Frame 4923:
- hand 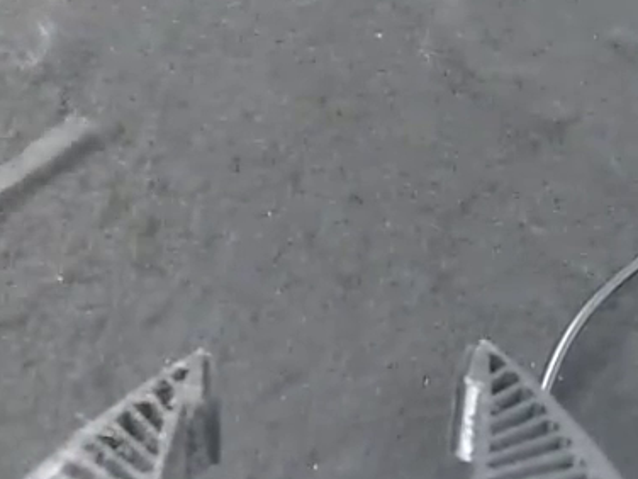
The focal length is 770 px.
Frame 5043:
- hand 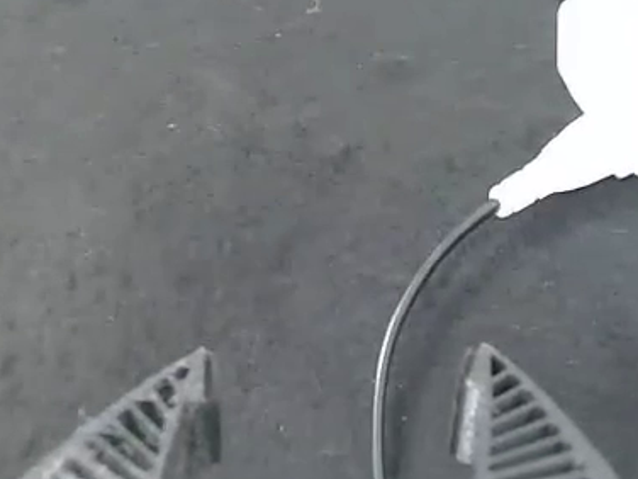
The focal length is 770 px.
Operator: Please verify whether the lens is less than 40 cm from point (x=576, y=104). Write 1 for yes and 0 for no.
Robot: 1
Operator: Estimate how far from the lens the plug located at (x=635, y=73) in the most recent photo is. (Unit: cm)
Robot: It's 20.0 cm away.
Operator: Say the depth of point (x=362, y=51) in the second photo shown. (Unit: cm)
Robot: Somewhere near 24.6 cm.
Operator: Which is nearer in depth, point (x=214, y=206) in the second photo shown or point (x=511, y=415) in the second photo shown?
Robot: Point (x=511, y=415) in the second photo shown is the nearer one.
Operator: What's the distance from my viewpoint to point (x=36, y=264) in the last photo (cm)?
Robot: Its depth is about 22.9 cm.
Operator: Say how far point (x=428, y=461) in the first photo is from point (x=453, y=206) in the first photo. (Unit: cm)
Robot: Somewhere around 6.7 cm.
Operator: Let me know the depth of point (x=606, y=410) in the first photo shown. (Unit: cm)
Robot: Somewhere near 17.9 cm.
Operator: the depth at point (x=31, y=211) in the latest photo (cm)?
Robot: Close to 23.9 cm.
